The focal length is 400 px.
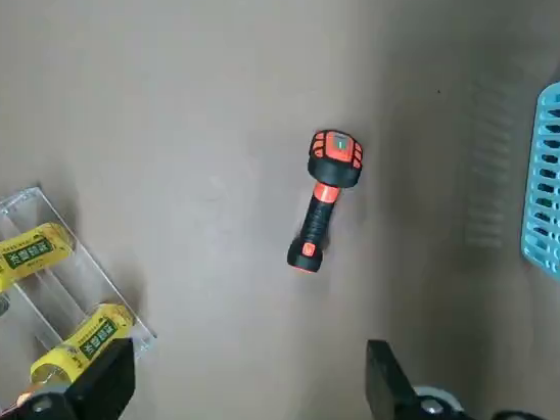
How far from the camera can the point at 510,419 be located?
11.6 centimetres

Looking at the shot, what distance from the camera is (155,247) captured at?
622 mm

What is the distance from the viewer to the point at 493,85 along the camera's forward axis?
1.833 feet

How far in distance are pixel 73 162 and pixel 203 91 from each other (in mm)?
232

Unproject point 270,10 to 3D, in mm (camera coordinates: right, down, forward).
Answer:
(-14, -276, 552)

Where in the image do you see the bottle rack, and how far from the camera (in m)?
[58, 284], 0.639 m

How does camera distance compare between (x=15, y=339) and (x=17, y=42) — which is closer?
(x=17, y=42)

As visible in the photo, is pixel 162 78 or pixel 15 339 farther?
pixel 15 339

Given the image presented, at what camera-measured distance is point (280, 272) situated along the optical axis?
622 millimetres

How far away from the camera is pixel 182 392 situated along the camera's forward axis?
667 mm

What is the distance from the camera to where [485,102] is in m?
0.564

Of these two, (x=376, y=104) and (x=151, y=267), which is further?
(x=151, y=267)

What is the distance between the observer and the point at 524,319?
0.620 m

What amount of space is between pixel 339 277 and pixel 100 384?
502 millimetres

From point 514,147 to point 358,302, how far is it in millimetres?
323

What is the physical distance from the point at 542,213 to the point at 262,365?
0.477 metres

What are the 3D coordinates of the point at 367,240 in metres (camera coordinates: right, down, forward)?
(0.133, 0.047, 0.607)

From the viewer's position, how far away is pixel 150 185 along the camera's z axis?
60.4 cm
